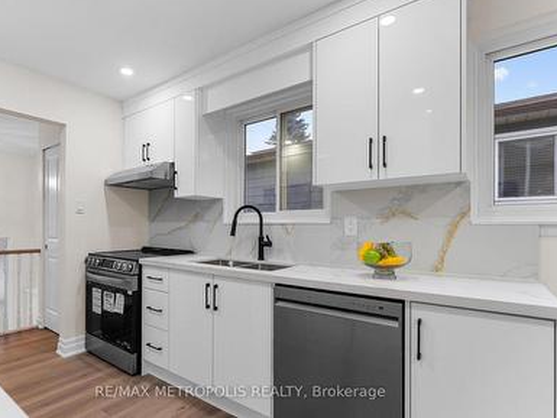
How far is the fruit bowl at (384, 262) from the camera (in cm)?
183.0
